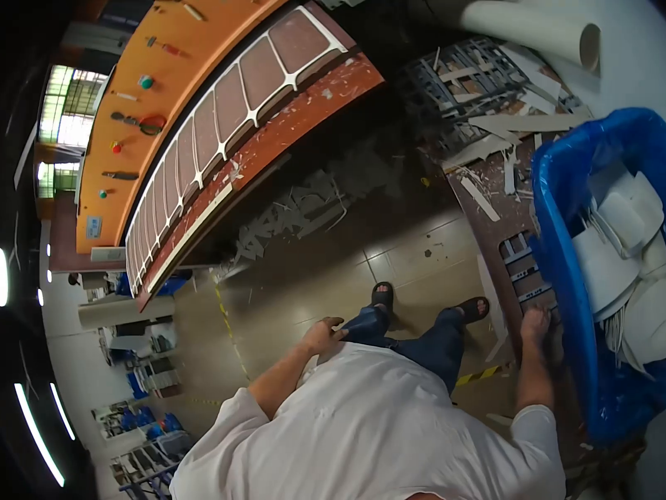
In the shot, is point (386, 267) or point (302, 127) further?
point (386, 267)

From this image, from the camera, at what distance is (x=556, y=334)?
1.738 ft

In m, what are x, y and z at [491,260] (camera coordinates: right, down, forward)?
(0.465, 0.026, 0.651)

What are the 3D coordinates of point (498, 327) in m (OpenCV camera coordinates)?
(0.817, 0.382, 1.037)

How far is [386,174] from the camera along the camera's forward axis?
4.400 ft

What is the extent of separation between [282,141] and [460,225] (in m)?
0.999

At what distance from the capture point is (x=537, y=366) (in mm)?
323

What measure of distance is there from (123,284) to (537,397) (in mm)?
2503

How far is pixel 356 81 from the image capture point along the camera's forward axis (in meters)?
0.424

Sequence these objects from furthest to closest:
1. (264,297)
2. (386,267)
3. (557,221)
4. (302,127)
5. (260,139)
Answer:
(264,297) → (386,267) → (260,139) → (302,127) → (557,221)

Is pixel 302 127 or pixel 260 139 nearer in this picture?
pixel 302 127

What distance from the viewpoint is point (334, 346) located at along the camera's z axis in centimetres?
59.1

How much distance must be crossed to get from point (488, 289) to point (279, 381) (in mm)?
1098

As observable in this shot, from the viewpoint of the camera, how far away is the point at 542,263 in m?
0.493

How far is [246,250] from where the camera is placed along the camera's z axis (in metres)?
2.053

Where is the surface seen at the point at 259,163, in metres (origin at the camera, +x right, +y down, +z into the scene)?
(-0.170, -0.197, 0.546)

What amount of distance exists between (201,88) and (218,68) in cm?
9.2

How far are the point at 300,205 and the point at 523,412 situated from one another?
1628mm

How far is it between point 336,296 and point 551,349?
4.224 feet

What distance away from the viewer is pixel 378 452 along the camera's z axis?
0.565 ft

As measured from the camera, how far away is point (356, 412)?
230 millimetres

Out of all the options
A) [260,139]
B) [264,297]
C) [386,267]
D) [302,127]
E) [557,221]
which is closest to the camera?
[557,221]
